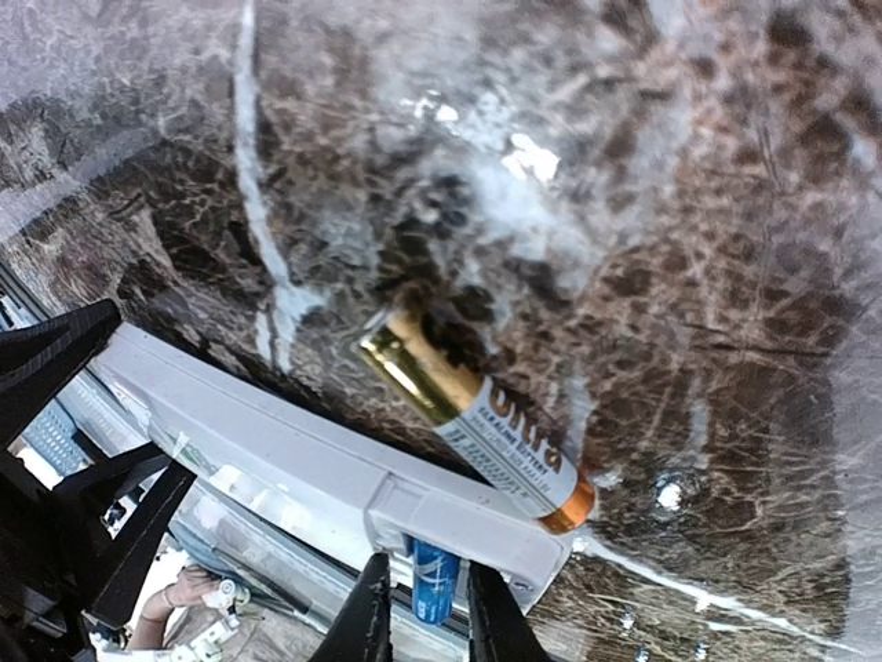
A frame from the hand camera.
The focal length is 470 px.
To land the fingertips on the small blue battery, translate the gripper 0.001 m right, 0.008 m up and 0.004 m back.
